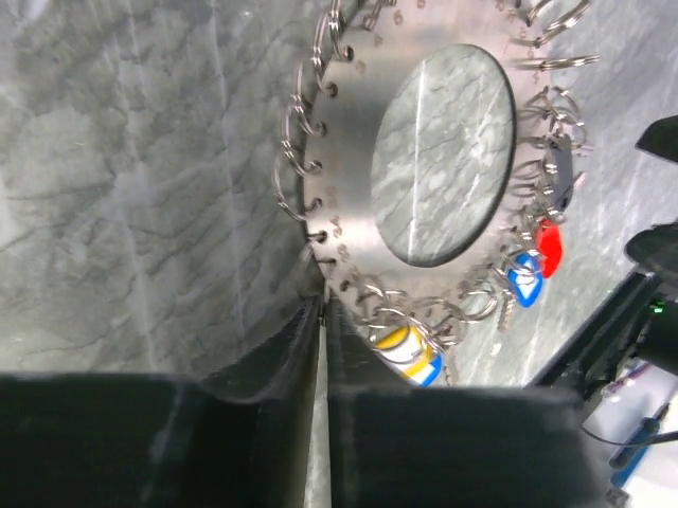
Please compute the straight-line distance between the surface at (101, 107) and the surface at (498, 256).
A. 72 mm
B. 183 mm
C. 115 mm
B. 183 mm
Guess how far the surface at (625, 211) is from the lens.
A. 298 mm
B. 532 mm
A. 298 mm
Compare the depth of the surface at (122, 356) and the surface at (501, 52); which is closer to the camera?
A. the surface at (501, 52)
B. the surface at (122, 356)
B. the surface at (122, 356)
The surface at (96, 332) — depth?
A. 111 mm
B. 56 mm
A. 111 mm
nearer the camera? the surface at (101, 107) or the surface at (498, 256)
A. the surface at (498, 256)
B. the surface at (101, 107)
B. the surface at (101, 107)
How far is the surface at (625, 211) from the surface at (96, 332)?
A. 493 mm
B. 336 mm
C. 725 mm
D. 228 mm
B. 336 mm
The surface at (120, 327) — depth?
A. 114 mm
B. 177 mm
A. 114 mm
